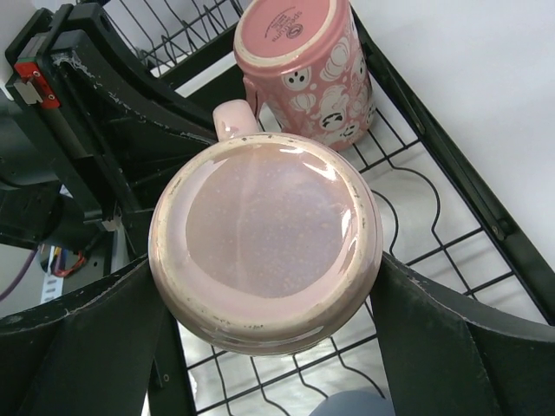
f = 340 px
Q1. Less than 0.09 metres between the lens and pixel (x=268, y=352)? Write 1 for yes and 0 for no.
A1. 0

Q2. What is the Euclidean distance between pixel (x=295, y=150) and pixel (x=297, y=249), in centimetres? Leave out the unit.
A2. 3.7

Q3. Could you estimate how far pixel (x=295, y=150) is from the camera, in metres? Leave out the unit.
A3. 0.125

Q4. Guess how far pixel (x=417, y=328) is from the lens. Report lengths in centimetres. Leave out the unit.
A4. 9.7

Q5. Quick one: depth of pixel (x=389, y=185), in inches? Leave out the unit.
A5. 11.4

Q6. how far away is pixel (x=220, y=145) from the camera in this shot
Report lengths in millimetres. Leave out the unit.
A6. 129

